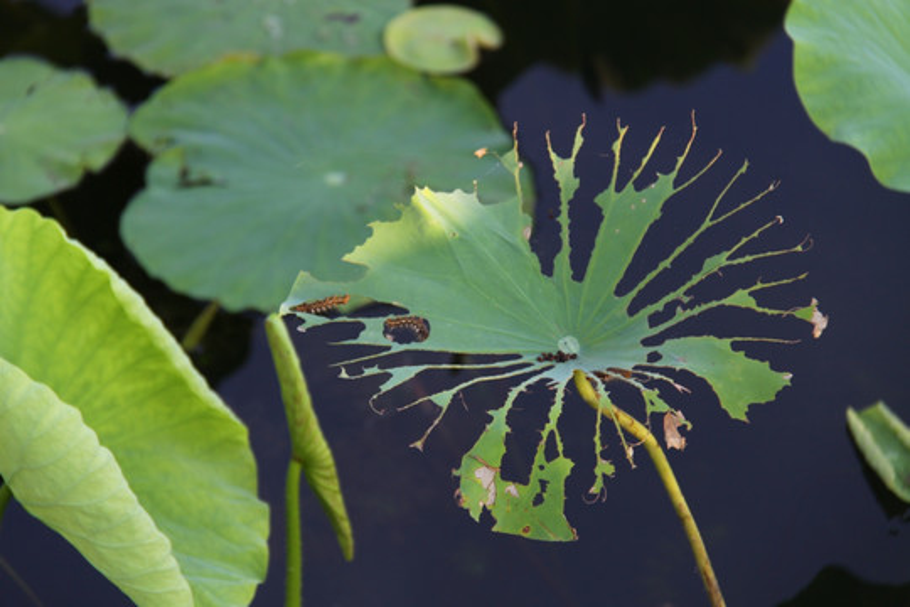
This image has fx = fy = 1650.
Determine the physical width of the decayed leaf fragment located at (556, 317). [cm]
33.4
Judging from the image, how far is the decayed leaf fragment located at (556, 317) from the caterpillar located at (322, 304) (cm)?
15.4
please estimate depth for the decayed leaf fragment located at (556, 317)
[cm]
108.0
